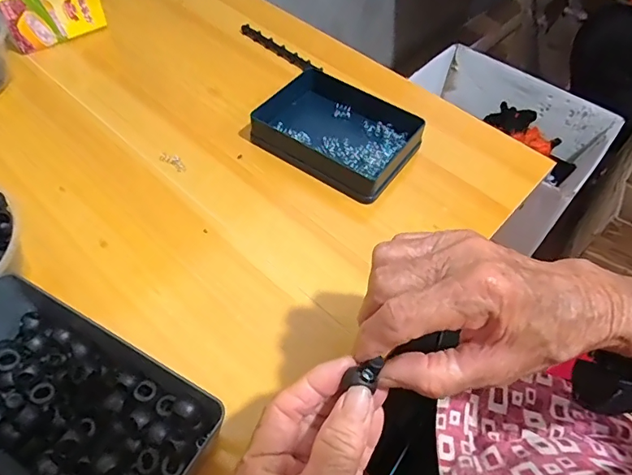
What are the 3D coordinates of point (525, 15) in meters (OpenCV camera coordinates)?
(0.502, -0.532, 1.091)

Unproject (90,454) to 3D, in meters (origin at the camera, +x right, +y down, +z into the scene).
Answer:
(-0.136, 0.131, 0.278)

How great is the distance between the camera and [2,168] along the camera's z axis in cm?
42.9

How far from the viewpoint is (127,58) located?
54.9cm

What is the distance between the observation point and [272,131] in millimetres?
443

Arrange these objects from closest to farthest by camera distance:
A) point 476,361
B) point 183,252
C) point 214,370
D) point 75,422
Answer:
point 476,361
point 75,422
point 214,370
point 183,252

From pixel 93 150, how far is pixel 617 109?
1033mm

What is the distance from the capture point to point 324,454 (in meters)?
0.214

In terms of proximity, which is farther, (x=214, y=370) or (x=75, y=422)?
(x=214, y=370)

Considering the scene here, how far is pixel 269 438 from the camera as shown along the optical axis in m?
0.232

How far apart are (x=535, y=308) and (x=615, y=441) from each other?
216mm

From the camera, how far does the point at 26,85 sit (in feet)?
1.640

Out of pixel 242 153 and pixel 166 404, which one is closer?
pixel 166 404

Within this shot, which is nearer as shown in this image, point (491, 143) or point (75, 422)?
point (75, 422)

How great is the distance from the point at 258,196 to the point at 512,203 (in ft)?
0.795

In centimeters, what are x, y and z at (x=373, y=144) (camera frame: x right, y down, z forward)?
(5.8, -9.4, 46.5)

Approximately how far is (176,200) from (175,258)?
6.4 cm

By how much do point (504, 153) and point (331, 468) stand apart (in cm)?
38.4

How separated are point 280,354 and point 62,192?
0.254m

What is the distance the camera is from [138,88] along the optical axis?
51.0 centimetres

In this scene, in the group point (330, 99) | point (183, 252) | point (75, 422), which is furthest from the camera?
point (330, 99)

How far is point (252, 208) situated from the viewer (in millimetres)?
421

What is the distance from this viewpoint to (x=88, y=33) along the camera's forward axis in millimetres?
568
